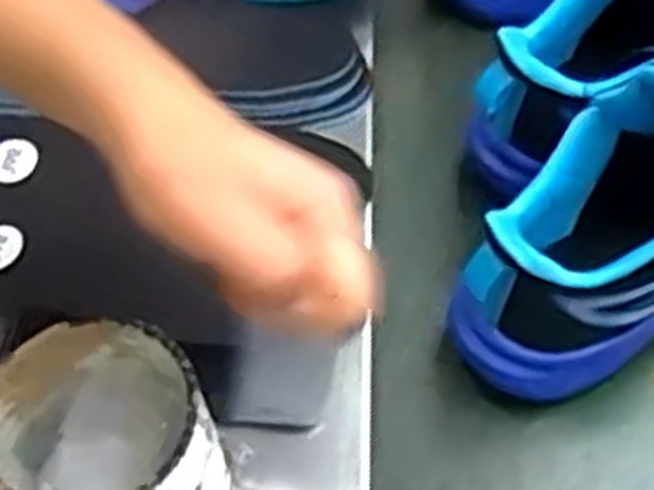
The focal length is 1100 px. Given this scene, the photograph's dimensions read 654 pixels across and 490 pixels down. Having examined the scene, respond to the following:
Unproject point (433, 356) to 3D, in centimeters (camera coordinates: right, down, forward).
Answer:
(5.6, 5.9, 57.5)

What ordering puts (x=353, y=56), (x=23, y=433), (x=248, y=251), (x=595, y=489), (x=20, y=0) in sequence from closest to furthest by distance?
(x=248, y=251) → (x=20, y=0) → (x=23, y=433) → (x=595, y=489) → (x=353, y=56)

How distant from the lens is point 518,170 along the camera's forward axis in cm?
58.9

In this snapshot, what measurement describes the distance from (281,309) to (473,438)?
0.253 meters

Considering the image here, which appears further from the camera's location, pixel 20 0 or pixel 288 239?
pixel 20 0

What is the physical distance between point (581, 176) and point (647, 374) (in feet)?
0.374

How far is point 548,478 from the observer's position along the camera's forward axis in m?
0.532

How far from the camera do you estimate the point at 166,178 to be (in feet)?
1.079

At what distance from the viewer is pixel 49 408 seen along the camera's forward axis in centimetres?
46.4

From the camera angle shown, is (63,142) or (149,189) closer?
(149,189)

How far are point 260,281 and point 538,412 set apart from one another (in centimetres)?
27.5

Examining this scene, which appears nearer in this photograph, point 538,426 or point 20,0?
point 20,0

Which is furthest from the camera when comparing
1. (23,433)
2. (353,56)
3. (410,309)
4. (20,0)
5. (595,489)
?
(353,56)

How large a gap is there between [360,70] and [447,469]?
24.2cm

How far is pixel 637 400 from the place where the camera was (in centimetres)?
55.6

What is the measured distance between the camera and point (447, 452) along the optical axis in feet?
1.786

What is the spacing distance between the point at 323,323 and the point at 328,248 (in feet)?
0.076

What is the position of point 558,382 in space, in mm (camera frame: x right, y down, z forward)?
(113, 67, 530)

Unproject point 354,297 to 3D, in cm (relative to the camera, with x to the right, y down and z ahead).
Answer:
(0.8, 1.6, 32.9)

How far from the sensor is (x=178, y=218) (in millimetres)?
330

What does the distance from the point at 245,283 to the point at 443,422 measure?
0.257 m

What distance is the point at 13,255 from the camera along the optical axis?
0.584 m

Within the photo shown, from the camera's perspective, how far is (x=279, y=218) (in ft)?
1.056
